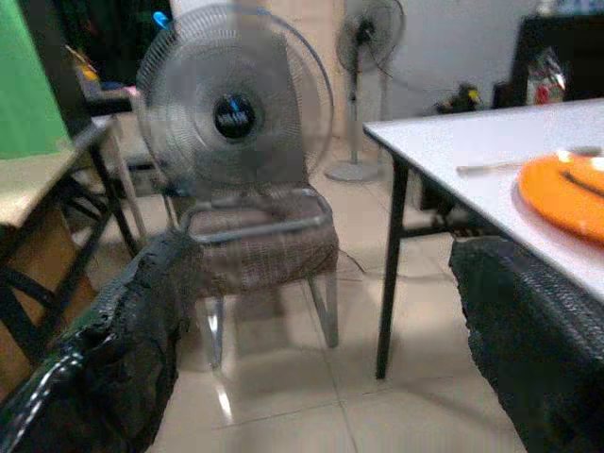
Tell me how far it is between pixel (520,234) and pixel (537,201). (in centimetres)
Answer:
5.3 cm
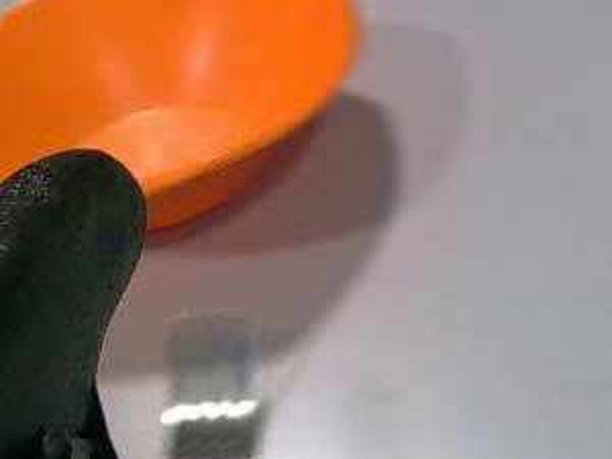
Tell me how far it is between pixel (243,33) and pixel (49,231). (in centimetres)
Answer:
31.0 cm
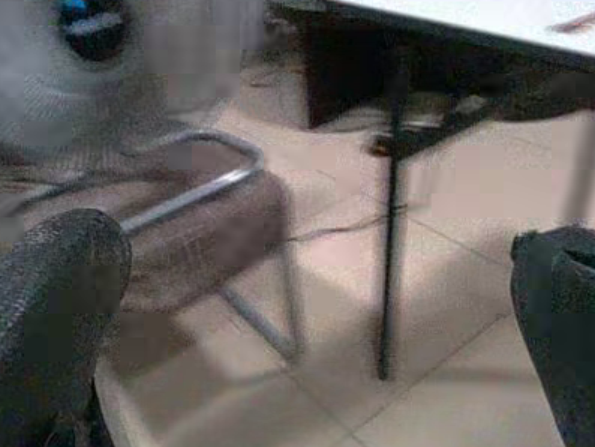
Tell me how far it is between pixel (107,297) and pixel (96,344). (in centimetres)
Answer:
0.7 cm
